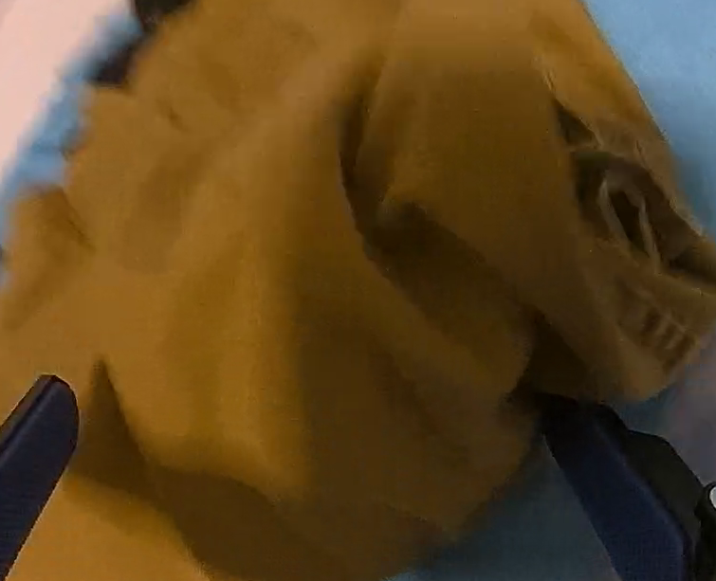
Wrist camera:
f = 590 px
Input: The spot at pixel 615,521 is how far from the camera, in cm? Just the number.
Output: 8.3
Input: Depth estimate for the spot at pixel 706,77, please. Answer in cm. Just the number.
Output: 11.7
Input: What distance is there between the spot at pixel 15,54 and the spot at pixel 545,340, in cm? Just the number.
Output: 48.7
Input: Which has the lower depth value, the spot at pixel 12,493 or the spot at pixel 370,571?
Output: spot at pixel 12,493
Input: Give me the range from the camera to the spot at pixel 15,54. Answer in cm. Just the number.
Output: 40.1
